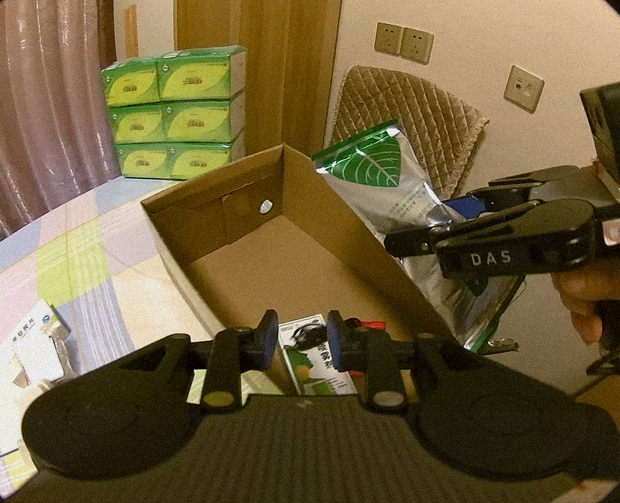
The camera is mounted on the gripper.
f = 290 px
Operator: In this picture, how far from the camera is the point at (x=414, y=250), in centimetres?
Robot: 18.2
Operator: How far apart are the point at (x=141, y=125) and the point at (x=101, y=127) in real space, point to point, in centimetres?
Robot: 93.6
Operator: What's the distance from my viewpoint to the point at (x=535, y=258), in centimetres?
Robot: 9.8
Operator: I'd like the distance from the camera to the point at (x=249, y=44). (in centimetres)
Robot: 55.6
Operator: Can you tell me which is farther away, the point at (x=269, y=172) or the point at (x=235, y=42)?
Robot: point at (x=235, y=42)
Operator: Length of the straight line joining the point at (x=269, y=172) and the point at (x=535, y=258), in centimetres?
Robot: 34.6
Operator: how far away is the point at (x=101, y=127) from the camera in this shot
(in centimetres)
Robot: 102.9
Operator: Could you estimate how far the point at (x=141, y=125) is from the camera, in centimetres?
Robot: 44.6
